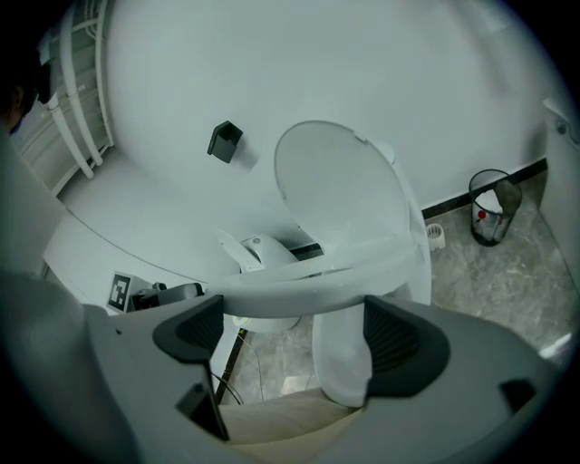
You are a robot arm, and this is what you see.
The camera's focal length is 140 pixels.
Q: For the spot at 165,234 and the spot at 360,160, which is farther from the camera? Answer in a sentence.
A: Of the spot at 165,234 and the spot at 360,160, the more distant from the viewpoint is the spot at 165,234.
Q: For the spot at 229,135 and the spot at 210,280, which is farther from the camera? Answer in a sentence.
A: Of the spot at 229,135 and the spot at 210,280, the more distant from the viewpoint is the spot at 210,280.
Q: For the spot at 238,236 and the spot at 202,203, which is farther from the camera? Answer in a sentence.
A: Of the spot at 238,236 and the spot at 202,203, the more distant from the viewpoint is the spot at 238,236.
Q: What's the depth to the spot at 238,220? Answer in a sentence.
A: Relative to the camera, the spot at 238,220 sits at a depth of 1250 mm.
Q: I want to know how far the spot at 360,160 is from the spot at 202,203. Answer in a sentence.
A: In the real scene, the spot at 360,160 and the spot at 202,203 are separated by 1366 mm, point to point.
